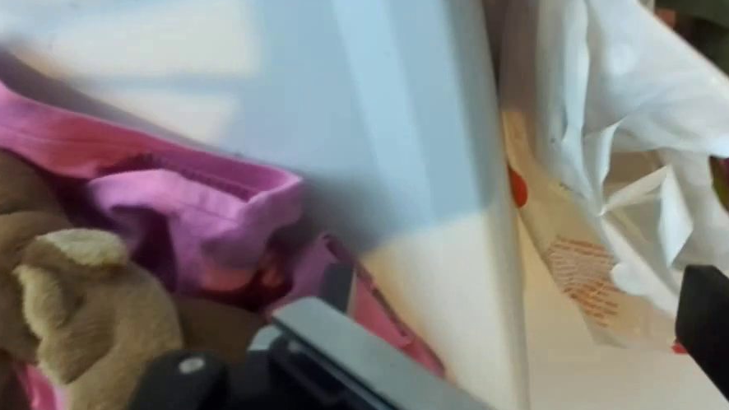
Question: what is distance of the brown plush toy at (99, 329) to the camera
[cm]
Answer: Approx. 19.2cm

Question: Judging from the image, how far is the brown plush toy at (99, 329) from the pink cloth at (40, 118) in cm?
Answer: Approx. 8.5cm

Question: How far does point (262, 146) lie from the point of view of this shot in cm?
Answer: Approx. 24.2cm

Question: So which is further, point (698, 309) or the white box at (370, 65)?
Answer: The white box at (370, 65)

